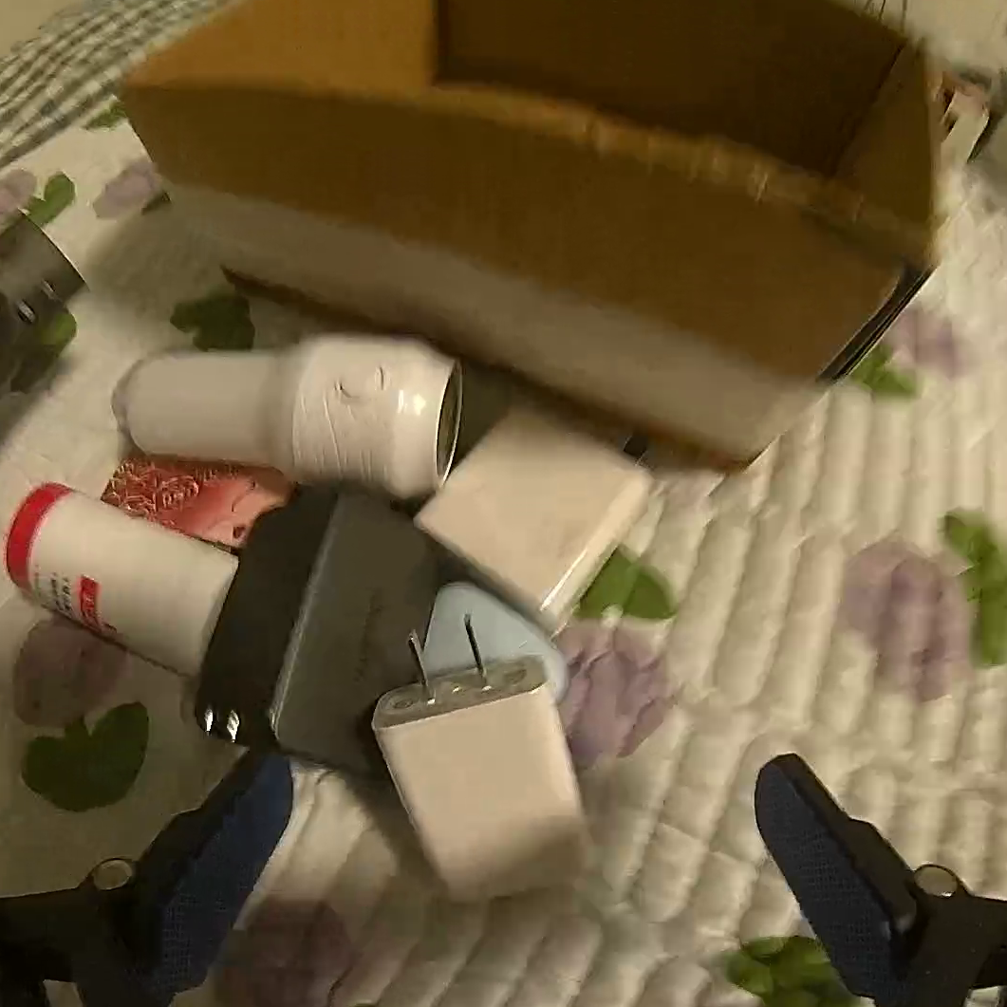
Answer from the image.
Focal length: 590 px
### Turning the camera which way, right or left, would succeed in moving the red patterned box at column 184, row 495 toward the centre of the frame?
left

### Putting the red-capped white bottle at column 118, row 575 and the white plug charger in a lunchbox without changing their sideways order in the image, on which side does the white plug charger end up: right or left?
right

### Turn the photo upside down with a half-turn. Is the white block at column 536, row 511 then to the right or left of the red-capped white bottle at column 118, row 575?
left

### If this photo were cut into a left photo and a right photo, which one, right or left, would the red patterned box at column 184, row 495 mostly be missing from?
right

